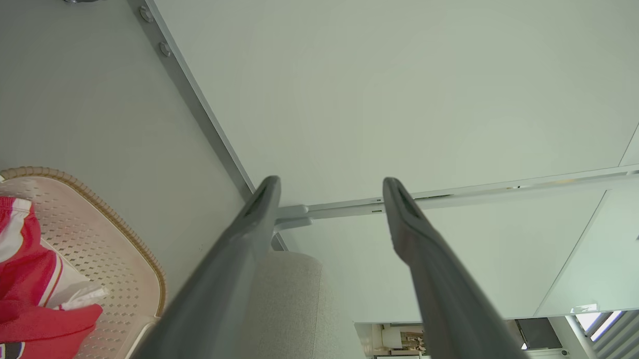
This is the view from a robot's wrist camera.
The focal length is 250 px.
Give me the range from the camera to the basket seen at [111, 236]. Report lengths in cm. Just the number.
35.3

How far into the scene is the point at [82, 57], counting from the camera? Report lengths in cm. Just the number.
44.0

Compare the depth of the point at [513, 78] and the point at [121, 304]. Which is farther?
point at [513, 78]

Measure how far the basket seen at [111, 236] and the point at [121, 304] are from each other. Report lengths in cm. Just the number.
12.6

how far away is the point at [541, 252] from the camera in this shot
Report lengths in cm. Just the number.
91.6

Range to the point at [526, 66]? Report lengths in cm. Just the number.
53.3

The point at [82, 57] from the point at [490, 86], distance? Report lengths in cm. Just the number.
84.3

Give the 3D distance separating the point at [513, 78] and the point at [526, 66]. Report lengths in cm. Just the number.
3.3

